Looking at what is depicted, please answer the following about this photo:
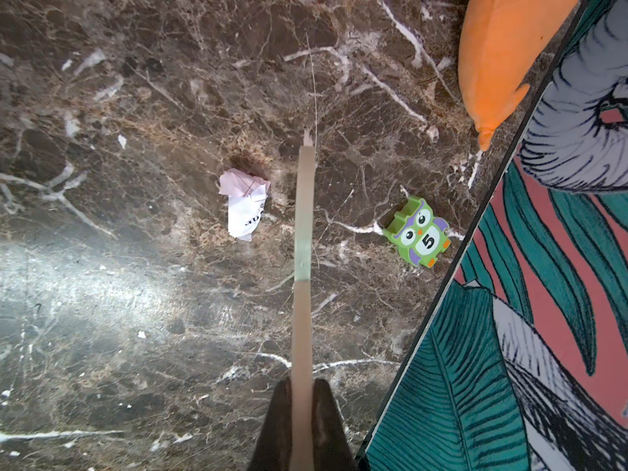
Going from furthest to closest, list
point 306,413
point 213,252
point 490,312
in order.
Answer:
point 490,312
point 213,252
point 306,413

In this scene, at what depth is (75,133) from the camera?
0.178m

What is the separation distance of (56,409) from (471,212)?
0.465 metres

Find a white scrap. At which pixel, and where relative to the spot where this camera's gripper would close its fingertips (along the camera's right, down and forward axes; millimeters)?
(245, 204), offset (-51, -77, 125)

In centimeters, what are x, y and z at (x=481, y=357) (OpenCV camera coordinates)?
(21.4, 14.8, 34.9)

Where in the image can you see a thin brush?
(303, 244)

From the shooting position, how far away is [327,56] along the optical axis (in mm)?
221

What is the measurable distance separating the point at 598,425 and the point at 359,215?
0.919ft

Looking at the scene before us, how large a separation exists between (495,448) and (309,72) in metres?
0.422

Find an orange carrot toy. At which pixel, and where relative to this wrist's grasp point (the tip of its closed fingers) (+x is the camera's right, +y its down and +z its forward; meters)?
[495,61], offset (0.150, -0.183, 0.131)

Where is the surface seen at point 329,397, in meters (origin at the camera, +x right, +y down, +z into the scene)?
(0.005, 0.048, 0.082)

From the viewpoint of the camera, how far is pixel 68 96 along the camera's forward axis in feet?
0.563

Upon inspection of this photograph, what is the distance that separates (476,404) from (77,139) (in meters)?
0.482

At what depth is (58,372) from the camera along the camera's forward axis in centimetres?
21.6

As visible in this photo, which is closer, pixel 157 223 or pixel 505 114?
pixel 157 223

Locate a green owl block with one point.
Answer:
(418,232)

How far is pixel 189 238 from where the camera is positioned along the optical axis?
22.3 cm

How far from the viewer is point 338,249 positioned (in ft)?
0.907

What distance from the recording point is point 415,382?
42.0 cm

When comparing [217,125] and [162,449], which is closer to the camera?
[217,125]

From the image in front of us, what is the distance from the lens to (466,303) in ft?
1.261
